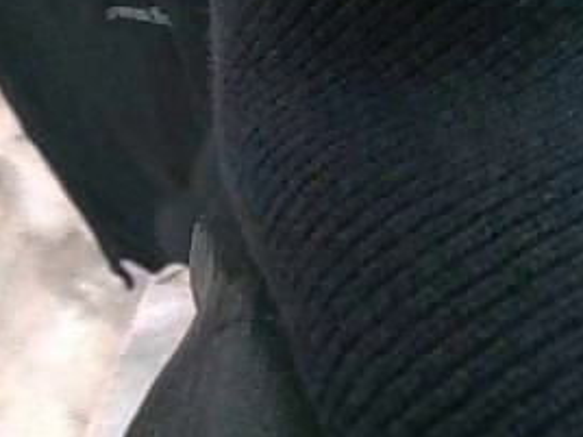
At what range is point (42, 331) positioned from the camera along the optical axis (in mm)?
905

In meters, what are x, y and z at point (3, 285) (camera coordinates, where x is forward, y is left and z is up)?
(0.945, 0.310, -0.072)

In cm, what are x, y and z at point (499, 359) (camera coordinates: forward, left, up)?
(5.6, -1.3, -0.9)

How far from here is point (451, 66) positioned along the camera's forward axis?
61 millimetres

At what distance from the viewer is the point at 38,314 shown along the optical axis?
917mm

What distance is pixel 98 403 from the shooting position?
0.853 meters

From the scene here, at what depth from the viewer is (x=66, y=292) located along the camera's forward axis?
927 mm

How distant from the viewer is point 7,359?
0.895 m

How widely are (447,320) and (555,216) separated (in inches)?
0.40

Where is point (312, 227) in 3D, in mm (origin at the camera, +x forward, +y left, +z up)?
(61, -1, -1)

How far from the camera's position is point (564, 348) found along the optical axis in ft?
0.183

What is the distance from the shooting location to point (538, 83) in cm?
6.0

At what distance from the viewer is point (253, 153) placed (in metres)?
0.065
